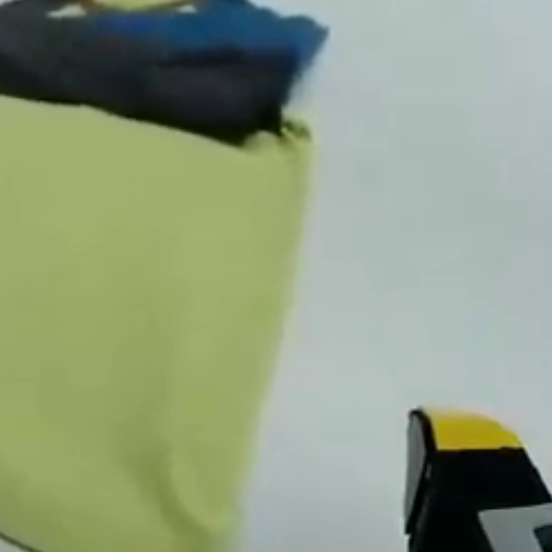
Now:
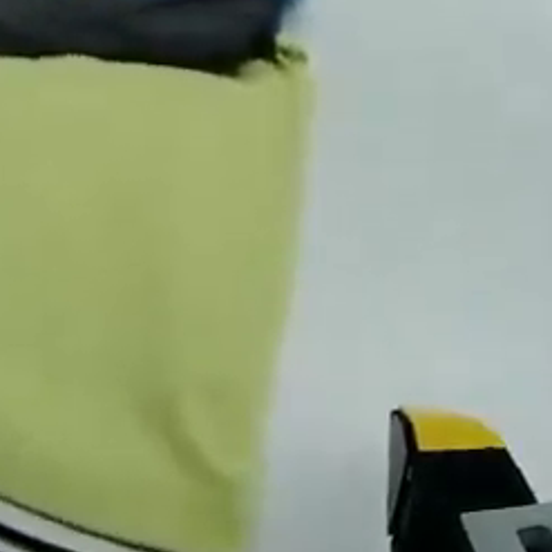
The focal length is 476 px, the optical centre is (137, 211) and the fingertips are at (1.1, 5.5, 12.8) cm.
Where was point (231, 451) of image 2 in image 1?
[212, 506]
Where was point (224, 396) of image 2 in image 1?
[208, 454]
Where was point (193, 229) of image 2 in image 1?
[189, 297]
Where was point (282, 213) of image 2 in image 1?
[274, 289]
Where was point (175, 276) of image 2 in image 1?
[169, 339]
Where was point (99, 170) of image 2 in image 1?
[104, 230]
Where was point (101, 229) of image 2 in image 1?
[103, 288]
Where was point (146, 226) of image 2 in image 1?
[145, 290]
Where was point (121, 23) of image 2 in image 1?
[134, 77]
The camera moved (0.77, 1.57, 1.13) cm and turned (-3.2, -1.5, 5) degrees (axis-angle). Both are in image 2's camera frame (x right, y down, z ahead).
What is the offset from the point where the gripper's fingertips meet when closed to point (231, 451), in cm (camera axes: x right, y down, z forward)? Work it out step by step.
Match in image 1: (212, 506)
Lens distortion: too large to triangulate
Depth by eye ~ 12.7 cm
Right of the camera ~ 2.8 cm
Down from the camera ~ 7.2 cm
From the fingertips = (right, down, depth) - fingertips = (2.8, 7.2, 12.7) - (1.1, 5.5, 12.8) = (1.7, 1.7, -0.1) cm
If I closed now, would that point be between the fingertips? maybe
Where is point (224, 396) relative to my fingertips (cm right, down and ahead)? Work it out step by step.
Match in image 1: (208, 454)
Lens distortion: too large to triangulate
Depth by eye ~ 13.9 cm
Right of the camera ~ 2.7 cm
Down from the camera ~ 5.8 cm
From the fingertips = (right, down, depth) - fingertips = (2.7, 5.8, 13.9) - (1.1, 5.5, 12.8) = (1.6, 0.3, 1.1) cm
If I closed now, would that point be between the fingertips? maybe
